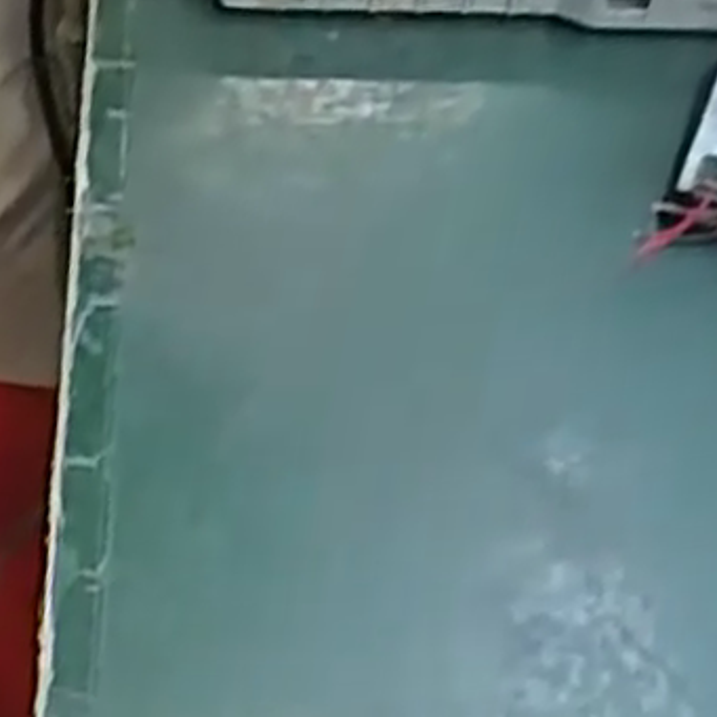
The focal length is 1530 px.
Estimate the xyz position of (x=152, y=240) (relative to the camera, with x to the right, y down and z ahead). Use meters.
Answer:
(-0.062, -0.035, 0.458)

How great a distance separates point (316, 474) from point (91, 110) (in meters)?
0.164

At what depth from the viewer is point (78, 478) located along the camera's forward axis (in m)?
0.393

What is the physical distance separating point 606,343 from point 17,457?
45.9 centimetres

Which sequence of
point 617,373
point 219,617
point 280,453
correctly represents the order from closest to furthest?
point 219,617 → point 280,453 → point 617,373

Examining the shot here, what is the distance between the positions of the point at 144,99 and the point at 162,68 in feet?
0.058

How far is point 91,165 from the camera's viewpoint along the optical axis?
480 millimetres

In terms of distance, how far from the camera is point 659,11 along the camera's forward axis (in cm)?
54.3

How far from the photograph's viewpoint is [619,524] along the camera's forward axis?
0.413m

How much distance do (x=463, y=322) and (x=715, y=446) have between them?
0.255 feet

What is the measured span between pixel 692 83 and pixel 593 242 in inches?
3.36

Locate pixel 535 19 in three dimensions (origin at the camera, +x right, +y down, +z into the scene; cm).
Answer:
(6.1, -11.9, 54.8)

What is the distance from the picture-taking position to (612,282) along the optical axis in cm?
47.3

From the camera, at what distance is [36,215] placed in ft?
2.279

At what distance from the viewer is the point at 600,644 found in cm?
38.0

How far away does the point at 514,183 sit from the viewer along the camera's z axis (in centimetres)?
49.0

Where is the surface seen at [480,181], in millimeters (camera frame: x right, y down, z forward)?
(38, -55, 489)

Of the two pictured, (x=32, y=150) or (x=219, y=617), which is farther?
(x=32, y=150)

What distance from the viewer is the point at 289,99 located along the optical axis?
50.4 centimetres

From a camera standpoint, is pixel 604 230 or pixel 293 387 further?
pixel 604 230

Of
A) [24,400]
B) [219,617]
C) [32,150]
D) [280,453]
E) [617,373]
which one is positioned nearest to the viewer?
[219,617]

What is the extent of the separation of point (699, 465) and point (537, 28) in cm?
18.9

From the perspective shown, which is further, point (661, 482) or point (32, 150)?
point (32, 150)
